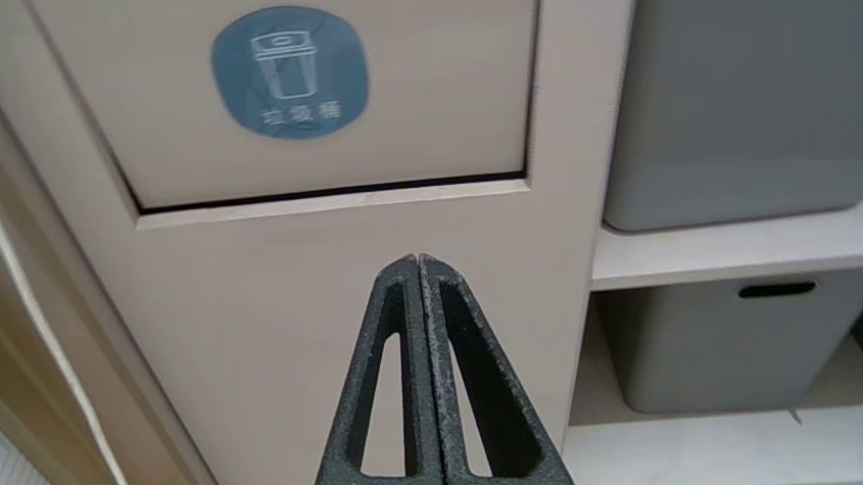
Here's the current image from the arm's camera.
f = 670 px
Looking at the picture, what's the actual width of the round blue bin sticker near column 289, row 49? Give it in metres.
=> ~0.095 metres
What's the depth to the round blue bin sticker near column 289, row 49? Give it in metres.
=> ~0.406 metres
